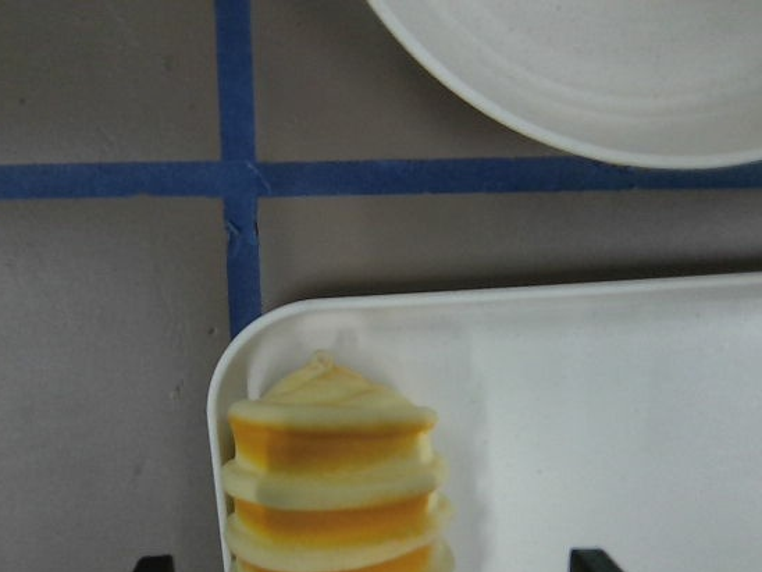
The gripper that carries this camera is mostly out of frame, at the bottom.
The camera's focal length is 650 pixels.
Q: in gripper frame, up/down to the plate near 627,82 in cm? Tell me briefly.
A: Looks like 12.4 cm up.
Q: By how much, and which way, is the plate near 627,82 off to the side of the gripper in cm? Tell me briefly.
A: 7.3 cm right, roughly.
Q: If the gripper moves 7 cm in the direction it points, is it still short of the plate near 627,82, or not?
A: no
